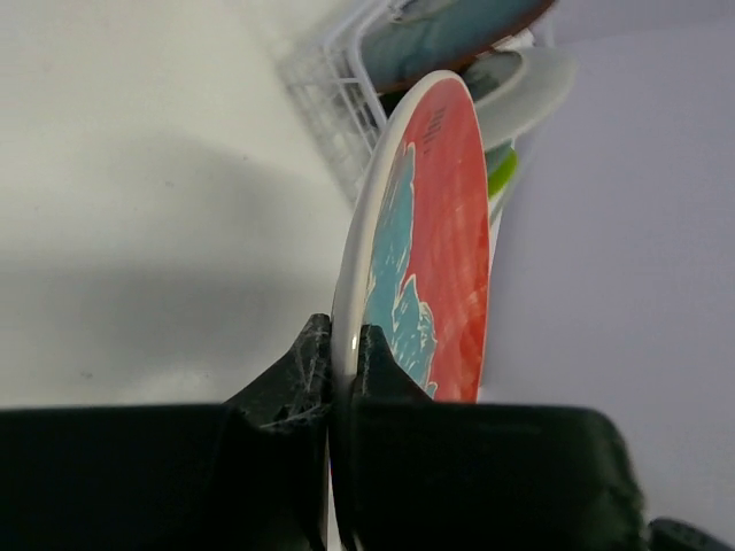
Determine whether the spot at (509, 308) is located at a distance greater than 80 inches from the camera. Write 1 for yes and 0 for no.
0

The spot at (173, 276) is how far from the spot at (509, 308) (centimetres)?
69.4 centimetres.

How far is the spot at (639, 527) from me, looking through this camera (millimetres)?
30 millimetres.

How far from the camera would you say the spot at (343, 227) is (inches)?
21.1 inches.

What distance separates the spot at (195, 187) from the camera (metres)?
0.381 metres.

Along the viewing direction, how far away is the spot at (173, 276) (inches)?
15.0 inches.

